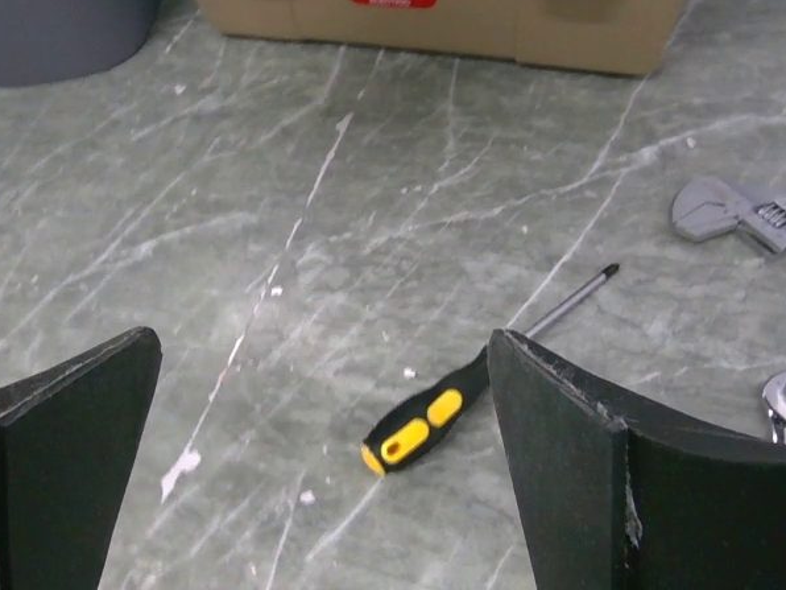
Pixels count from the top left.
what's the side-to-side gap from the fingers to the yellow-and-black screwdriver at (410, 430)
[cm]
4.1 cm right.

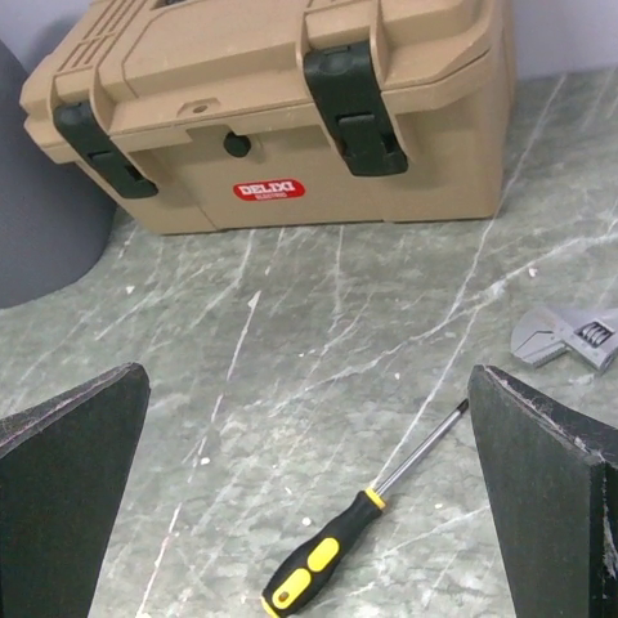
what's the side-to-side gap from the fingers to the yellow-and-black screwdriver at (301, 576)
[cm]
1.2 cm left.

